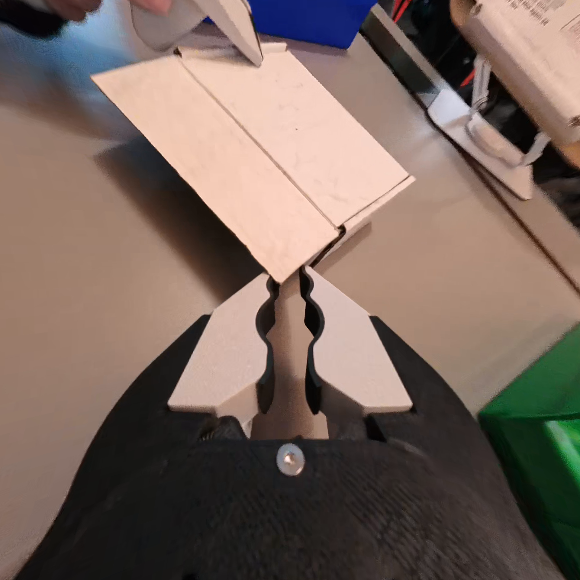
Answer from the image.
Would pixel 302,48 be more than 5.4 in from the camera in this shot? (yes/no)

yes

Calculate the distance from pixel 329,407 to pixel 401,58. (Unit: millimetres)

It's about 634 mm.

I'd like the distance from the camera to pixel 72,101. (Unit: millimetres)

170 mm.

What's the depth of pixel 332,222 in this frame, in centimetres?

It's about 14.4 cm away.

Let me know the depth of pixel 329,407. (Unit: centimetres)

Roughly 7.3 cm.

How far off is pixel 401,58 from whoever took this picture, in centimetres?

45.4 cm or so.

